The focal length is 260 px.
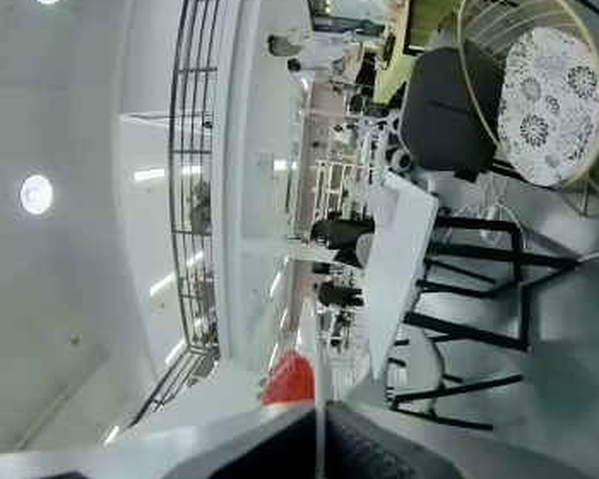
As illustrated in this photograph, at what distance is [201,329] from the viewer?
5322 millimetres

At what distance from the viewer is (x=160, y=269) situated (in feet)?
21.63

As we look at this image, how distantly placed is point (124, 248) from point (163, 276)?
1.96 meters

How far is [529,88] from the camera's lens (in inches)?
21.03

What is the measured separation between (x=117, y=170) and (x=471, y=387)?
6045 mm

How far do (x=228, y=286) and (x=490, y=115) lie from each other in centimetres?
440.6

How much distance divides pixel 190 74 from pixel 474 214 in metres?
4.54

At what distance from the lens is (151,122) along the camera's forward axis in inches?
213.46

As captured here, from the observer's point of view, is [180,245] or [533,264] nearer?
[533,264]

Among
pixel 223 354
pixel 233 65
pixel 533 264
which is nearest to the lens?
pixel 533 264

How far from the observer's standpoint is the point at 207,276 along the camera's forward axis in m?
4.89

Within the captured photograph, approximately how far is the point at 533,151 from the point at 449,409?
1.71 m

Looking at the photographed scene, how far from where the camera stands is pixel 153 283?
6331 millimetres

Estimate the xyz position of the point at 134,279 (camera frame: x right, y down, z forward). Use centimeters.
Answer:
(-389.6, 84.6, 553.2)

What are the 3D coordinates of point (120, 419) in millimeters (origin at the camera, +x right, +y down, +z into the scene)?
(-4561, 4263, 4798)

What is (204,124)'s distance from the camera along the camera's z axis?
4.07 m

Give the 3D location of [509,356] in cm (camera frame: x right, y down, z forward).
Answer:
(108.4, 57.8, 100.1)

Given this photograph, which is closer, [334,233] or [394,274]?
[394,274]

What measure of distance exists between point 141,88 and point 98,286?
380.6cm

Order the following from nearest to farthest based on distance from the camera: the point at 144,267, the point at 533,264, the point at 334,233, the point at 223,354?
the point at 533,264, the point at 334,233, the point at 223,354, the point at 144,267

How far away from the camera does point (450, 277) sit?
5.943 feet

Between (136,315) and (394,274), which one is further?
(136,315)

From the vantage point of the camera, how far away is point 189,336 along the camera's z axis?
17.498 ft
